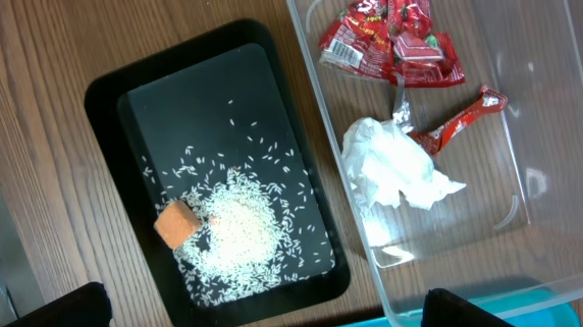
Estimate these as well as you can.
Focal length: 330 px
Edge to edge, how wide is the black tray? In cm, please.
19.0 centimeters
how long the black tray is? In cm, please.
27.7 centimeters
